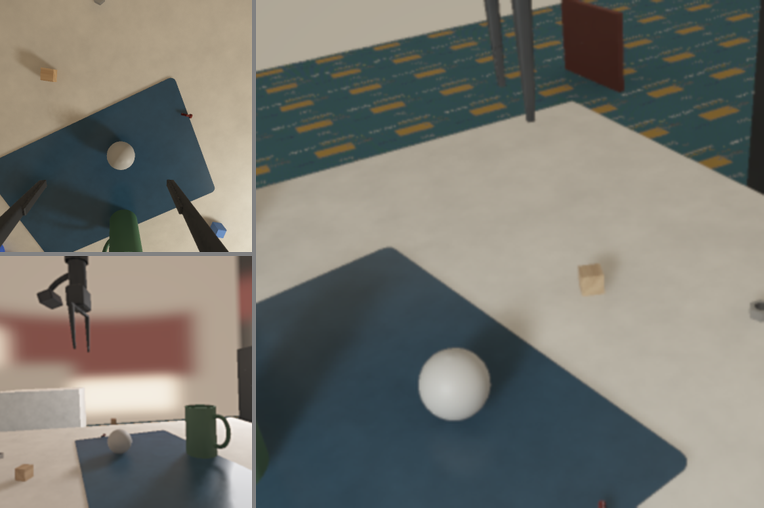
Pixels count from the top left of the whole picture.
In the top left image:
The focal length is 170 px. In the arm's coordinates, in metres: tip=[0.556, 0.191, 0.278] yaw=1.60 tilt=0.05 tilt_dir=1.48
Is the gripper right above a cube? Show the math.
Cube: at (218, 229)
Where the gripper would land: (110, 115)
Offset right in the image ≈ 0.260 m
Offset up in the image ≈ -0.277 m
Image right, in the arm's axes = (cos(yaw), sin(yaw)) = (cos(1.60), sin(1.60)) = (-0.029, 1.000)
Image up, in the arm's axes = (-sin(yaw), cos(yaw)) = (-1.000, -0.029)
Move = offset right × image right + offset up × image up = 0.260 × (-0.029, 1.000) + (-0.277) × (-1.000, -0.029) = (0.269, 0.268) m
New position = tip + move = (0.556, 0.191) + (0.269, 0.268) = (0.825, 0.459) m
Distance to move = √(0.269² + 0.268²) = 0.380 m
Lined up (within 0.02 m)? 0.380 ≥ 0.02, so no
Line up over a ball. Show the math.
Ball: at (121, 155)
Where the gripper would land: (110, 115)
Offset right in the image ≈ 0.019 m
Offset up in the image ≈ -0.065 m
Image right, in the arm's axes = (cos(yaw), sin(yaw)) = (cos(1.60), sin(1.60)) = (-0.029, 1.000)
Image up, in the arm's axes = (-sin(yaw), cos(yaw)) = (-1.000, -0.029)
Move = offset right × image right + offset up × image up = 0.019 × (-0.029, 1.000) + (-0.065) × (-1.000, -0.029) = (0.064, 0.021) m
New position = tip + move = (0.556, 0.191) + (0.064, 0.021) = (0.620, 0.212) m
Distance to move = √(0.064² + 0.021²) = 0.067 m
Lined up to begin with (within 0.02 m)? 0.067 ≥ 0.02, so no
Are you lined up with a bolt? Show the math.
Bolt: at (187, 115)
Where the gripper would land: (110, 115)
Offset right in the image ≈ 0.159 m
Offset up in the image ≈ 0.002 m
Image right, in the arm's axes = (cos(yaw), sin(yaw)) = (cos(1.60), sin(1.60)) = (-0.029, 1.000)
Image up, in the arm's axes = (-sin(yaw), cos(yaw)) = (-1.000, -0.029)
Move = offset right × image right + offset up × image up = 0.159 × (-0.029, 1.000) + 0.002 × (-1.000, -0.029) = (-0.007, 0.159) m
New position = tip + move = (0.556, 0.191) + (-0.007, 0.159) = (0.549, 0.350) m
Distance to move = √((-0.007)² + 0.159²) = 0.159 m
Lined up (within 0.02 m)? 0.159 ≥ 0.02, so no
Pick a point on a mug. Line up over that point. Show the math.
Mug: at (123, 233)
Where the gripper would land: (110, 115)
Offset right in the image ≈ 0.024 m
Offset up in the image ≈ -0.229 m
Image right, in the arm's axes = (cos(yaw), sin(yaw)) = (cos(1.60), sin(1.60)) = (-0.029, 1.000)
Image up, in the arm's axes = (-sin(yaw), cos(yaw)) = (-1.000, -0.029)
Move = offset right × image right + offset up × image up = 0.024 × (-0.029, 1.000) + (-0.229) × (-1.000, -0.029) = (0.228, 0.031) m
New position = tip + move = (0.556, 0.191) + (0.228, 0.031) = (0.784, 0.222) m
Distance to move = √(0.228² + 0.031²) = 0.230 m
Lined up to begin with (within 0.02 m)? 0.230 ≥ 0.02, so no
